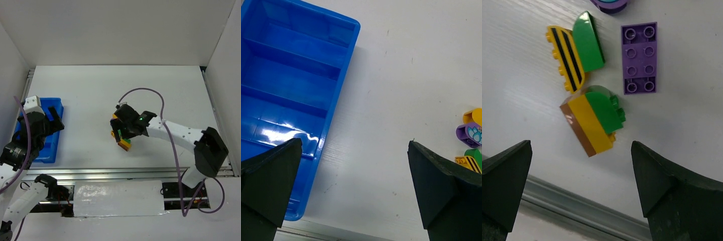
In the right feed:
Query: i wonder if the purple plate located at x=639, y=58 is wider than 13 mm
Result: yes
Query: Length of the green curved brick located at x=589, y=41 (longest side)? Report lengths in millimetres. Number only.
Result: 47
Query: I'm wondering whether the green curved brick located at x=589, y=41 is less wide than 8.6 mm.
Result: no
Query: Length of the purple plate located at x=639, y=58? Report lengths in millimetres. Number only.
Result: 62
